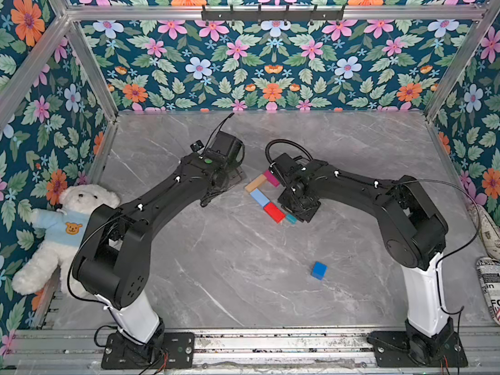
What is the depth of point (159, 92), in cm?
119.2
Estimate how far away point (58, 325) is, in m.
0.794
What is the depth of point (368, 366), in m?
0.736
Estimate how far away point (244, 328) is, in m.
0.798
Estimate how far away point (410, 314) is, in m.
0.652
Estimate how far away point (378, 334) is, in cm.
76.7
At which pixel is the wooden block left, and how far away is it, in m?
(249, 188), 1.014 m
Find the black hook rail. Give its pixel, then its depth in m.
(260, 15), 0.933 m
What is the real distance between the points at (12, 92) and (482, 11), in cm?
121.2
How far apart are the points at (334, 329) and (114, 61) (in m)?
1.008
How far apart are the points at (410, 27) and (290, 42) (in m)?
0.362
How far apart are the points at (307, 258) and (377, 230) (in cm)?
37.5
